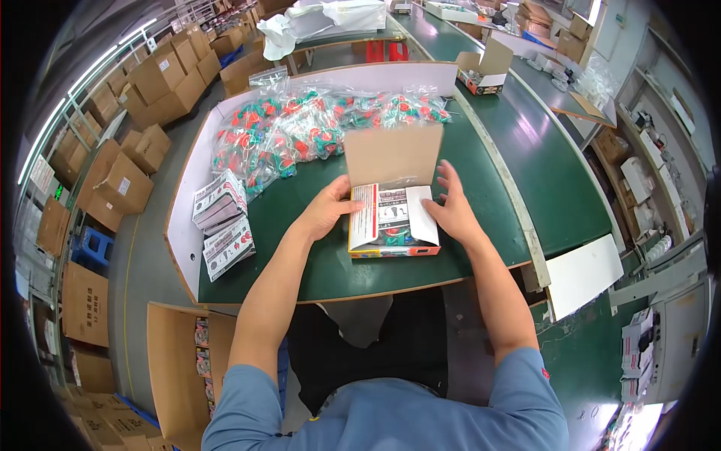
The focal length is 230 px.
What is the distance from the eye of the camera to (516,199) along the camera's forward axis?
48.6 centimetres

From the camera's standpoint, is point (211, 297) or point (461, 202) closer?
point (461, 202)

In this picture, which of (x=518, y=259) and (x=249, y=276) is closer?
(x=518, y=259)

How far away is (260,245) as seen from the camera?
495mm

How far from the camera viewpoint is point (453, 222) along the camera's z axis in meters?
0.38

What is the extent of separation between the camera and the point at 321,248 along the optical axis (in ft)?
1.60

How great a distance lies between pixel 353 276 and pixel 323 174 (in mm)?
282

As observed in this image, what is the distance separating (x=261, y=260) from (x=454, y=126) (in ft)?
2.11

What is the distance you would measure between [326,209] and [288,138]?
28.7cm

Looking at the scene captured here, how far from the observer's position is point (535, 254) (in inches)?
16.80

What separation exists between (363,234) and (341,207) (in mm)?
64

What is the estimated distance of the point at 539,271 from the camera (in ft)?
1.34

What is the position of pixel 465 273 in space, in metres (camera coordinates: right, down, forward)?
(0.196, 0.098, 0.437)

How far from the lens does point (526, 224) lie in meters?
0.46

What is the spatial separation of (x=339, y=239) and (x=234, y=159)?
1.200 ft

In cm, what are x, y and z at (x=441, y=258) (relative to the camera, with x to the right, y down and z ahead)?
(14.5, 6.8, 44.5)

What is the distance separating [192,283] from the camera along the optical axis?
417 mm

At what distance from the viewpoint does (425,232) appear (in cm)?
41.6

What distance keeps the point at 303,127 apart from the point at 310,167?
113mm

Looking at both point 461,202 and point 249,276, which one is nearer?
point 461,202

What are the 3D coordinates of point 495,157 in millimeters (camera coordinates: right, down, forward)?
(344, -182, 544)
